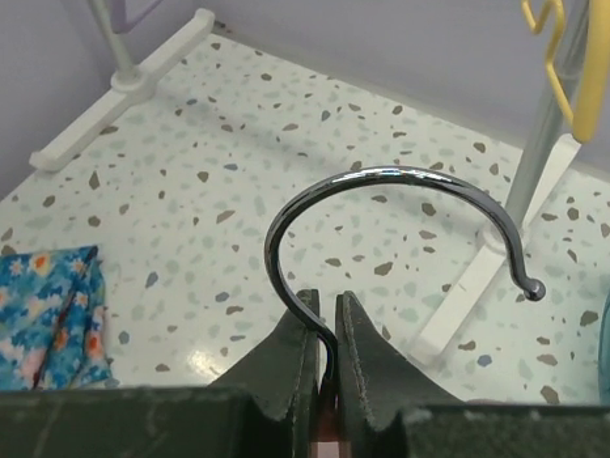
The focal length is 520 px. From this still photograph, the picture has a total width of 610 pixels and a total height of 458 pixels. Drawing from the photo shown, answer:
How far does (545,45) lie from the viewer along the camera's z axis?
591 millimetres

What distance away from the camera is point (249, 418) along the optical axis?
0.04 m

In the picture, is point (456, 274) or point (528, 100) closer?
point (456, 274)

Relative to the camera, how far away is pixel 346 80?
77.4cm

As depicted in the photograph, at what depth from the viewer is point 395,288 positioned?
57.9 cm

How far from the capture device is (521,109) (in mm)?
671

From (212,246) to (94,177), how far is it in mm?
208

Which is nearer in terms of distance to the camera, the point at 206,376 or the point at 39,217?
the point at 206,376

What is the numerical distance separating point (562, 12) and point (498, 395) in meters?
0.38

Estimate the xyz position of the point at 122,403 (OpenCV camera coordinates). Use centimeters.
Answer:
(-1.2, 1.1, 3.4)

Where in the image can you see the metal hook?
(401, 176)

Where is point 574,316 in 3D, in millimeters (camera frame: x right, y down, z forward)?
(294, 95, 543)

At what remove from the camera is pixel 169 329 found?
0.57 m

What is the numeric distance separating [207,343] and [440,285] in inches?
10.47

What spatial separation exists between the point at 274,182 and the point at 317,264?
0.14m

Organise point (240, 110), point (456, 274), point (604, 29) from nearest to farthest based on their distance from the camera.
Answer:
point (604, 29)
point (456, 274)
point (240, 110)

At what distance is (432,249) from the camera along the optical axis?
602mm

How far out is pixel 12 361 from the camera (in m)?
0.52
